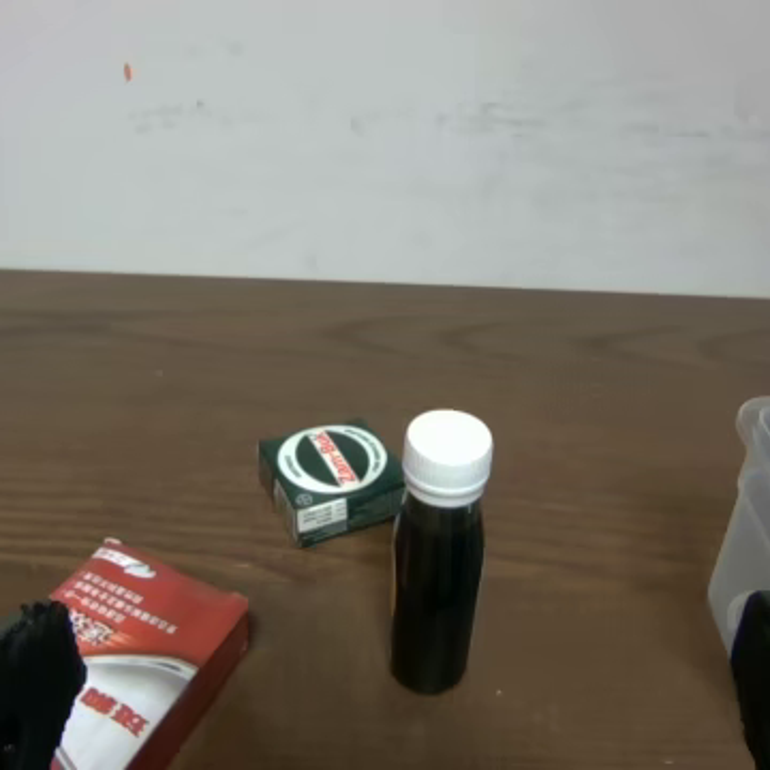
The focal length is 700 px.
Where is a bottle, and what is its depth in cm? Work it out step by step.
Location: (450, 445)
Endpoints: (395, 548), (483, 555)
Size in pixels = sqrt((483 - 395)^2 + (555 - 548)^2) = 88 px
Real size: about 3.1 cm
Depth = focal length * real size / size in pixels = 700 * 3.1 / 88 = 24.7 cm
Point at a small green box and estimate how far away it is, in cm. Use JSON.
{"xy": [330, 469], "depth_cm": 35.1}
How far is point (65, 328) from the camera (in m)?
0.53
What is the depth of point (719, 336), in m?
0.56
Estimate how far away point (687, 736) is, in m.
0.26
